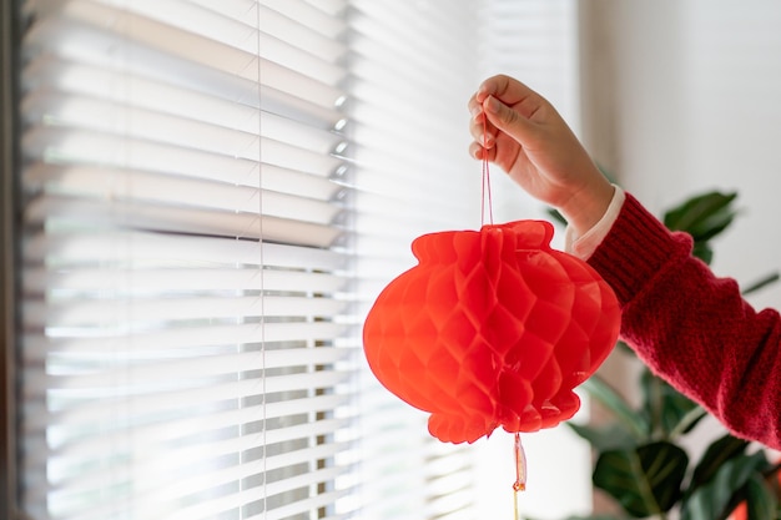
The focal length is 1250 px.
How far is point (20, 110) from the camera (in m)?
1.011
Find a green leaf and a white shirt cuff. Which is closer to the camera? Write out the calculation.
Green leaf: at (703, 215), depth: about 160.4 cm
White shirt cuff: at (595, 232), depth: about 127.0 cm
Comparison: 127.0 < 160.4
Closer to the camera: white shirt cuff
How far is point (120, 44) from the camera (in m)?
1.081
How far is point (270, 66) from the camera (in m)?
1.264
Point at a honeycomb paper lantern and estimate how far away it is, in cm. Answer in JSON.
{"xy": [490, 331], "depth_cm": 98.6}
